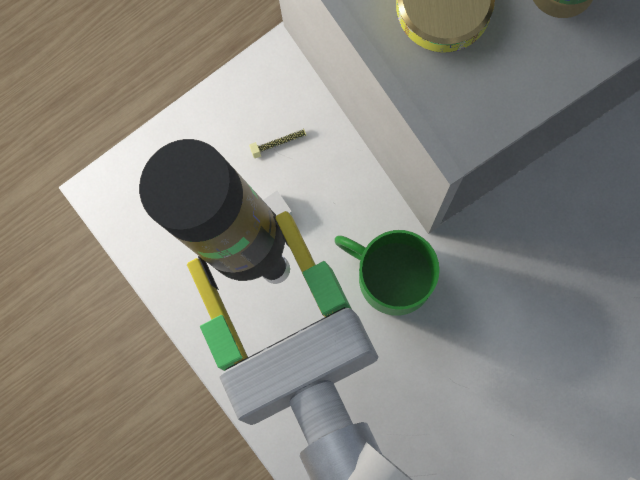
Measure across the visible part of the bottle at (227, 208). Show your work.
Real size ~ 7.3 cm
Edges: (188, 247), (250, 186)
Size in the image = sqrt((250 - 188)**2 + (247 - 186)**2) = 87 px
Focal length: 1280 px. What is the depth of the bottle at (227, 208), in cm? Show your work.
Depth = focal length * real size / size in the image = 1280 * 7.3 / 87 = 107.4 cm
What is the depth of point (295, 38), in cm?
146.1
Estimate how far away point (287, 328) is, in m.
1.443
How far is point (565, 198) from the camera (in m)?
1.454
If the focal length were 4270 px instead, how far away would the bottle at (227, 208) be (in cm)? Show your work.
Depth = focal length * real size / size in the image = 4270 * 7.3 / 87 = 358.3 cm
